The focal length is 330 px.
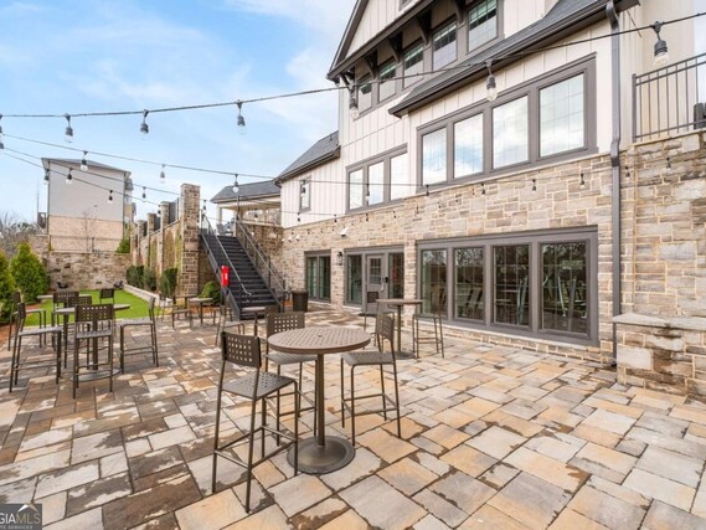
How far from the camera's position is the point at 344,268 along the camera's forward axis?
10.6 meters

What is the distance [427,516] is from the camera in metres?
1.97

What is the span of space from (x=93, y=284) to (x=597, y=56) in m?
21.8

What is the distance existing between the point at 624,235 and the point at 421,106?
5053 millimetres

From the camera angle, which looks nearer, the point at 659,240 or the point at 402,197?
the point at 659,240

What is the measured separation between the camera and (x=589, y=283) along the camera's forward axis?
5124 mm

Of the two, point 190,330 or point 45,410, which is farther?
point 190,330

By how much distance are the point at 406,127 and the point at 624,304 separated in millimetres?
6294

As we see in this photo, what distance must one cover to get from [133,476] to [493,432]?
293 centimetres

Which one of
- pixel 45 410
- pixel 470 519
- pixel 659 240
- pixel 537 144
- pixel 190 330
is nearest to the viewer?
pixel 470 519

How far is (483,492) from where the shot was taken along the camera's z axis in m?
2.18

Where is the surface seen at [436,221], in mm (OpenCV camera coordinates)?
(1859, -968, 7321)

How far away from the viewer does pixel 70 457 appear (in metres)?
2.68

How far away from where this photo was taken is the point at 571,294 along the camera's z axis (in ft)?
17.7

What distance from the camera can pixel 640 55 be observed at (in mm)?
5299

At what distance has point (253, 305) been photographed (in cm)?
1011

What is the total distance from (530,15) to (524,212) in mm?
3928

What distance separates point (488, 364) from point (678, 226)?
3.22 metres

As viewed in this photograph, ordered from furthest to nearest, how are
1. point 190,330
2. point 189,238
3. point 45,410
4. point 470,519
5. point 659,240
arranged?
1. point 189,238
2. point 190,330
3. point 659,240
4. point 45,410
5. point 470,519

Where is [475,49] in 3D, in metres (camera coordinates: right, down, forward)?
(2.70, -4.73, 7.18)

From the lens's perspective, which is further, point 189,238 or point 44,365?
point 189,238

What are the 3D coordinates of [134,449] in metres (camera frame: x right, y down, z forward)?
(-1.81, 1.53, 2.77)

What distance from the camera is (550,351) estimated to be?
5.54 meters
